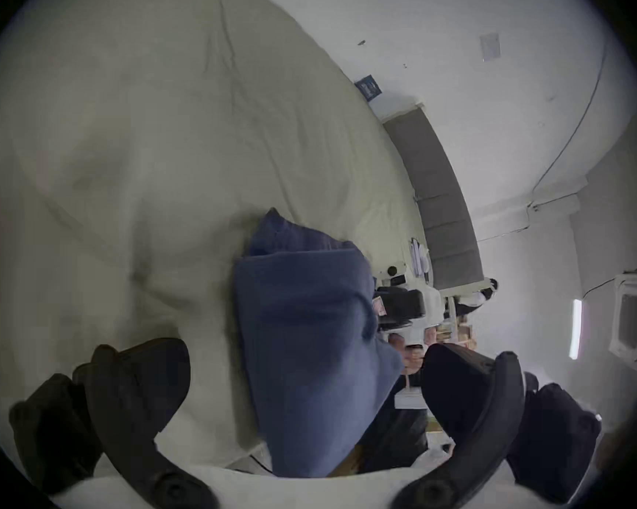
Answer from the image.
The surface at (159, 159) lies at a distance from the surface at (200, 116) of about six centimetres.
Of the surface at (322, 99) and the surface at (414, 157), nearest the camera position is the surface at (322, 99).
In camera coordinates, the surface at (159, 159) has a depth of nine centimetres.
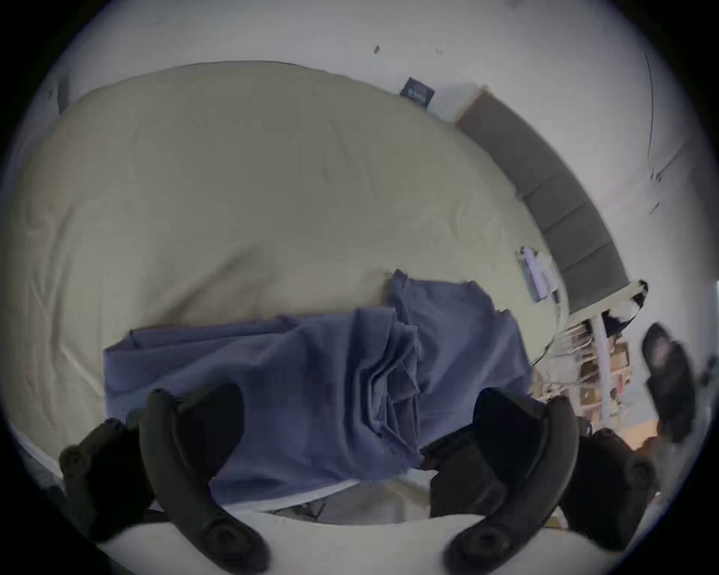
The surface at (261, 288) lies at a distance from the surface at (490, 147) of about one hundred eleven centimetres.
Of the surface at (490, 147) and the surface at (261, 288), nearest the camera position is the surface at (261, 288).
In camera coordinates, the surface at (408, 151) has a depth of thirty-nine centimetres.
